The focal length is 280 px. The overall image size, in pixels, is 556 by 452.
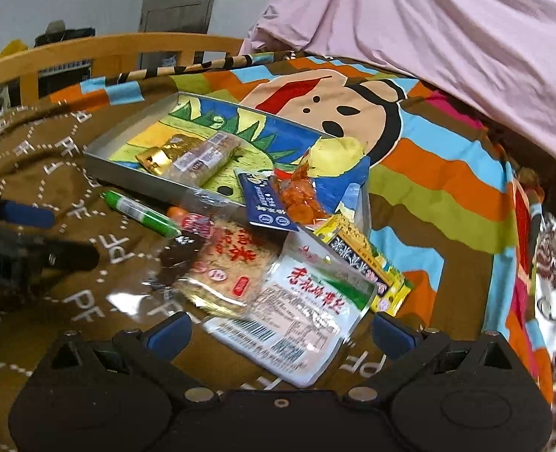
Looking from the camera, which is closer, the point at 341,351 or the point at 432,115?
the point at 341,351

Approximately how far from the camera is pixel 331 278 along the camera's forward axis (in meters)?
0.24

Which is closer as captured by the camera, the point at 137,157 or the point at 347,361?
the point at 347,361

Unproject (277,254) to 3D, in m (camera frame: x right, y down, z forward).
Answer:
(-0.001, 0.028, 0.272)

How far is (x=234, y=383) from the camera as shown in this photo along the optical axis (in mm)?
166

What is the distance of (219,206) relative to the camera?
10.79 inches

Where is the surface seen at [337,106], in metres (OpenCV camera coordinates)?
(0.120, -0.246, 0.528)

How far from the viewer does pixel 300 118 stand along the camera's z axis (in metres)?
0.52

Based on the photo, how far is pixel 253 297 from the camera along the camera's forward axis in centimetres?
22.7

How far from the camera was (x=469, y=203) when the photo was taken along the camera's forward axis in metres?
0.39

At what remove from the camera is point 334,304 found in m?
0.24

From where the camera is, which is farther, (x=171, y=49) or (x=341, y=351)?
(x=171, y=49)

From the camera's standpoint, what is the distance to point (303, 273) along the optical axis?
0.26 m

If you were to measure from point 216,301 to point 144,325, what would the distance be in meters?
0.06

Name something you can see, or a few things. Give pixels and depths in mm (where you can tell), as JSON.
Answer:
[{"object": "green stick snack", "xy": [144, 215], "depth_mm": 271}, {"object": "white packet", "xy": [297, 318], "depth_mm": 227}, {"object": "shallow tin box", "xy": [128, 172], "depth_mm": 281}, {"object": "gold packet", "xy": [166, 152], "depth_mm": 347}, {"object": "striped cartoon blanket", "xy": [428, 169], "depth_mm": 436}, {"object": "clear wrapped bar", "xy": [208, 158]}]

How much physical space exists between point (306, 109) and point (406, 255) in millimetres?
360

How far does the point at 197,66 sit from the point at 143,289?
0.59 m

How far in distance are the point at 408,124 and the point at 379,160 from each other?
12.8cm
